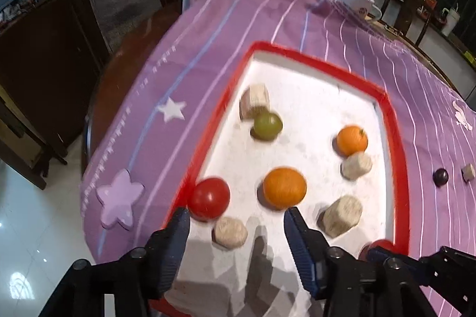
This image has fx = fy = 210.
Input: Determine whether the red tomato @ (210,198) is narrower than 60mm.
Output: yes
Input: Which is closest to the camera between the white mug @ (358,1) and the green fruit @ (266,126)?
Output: the green fruit
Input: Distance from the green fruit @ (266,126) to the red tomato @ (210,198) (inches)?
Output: 3.4in
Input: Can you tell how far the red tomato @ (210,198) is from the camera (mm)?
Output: 145mm
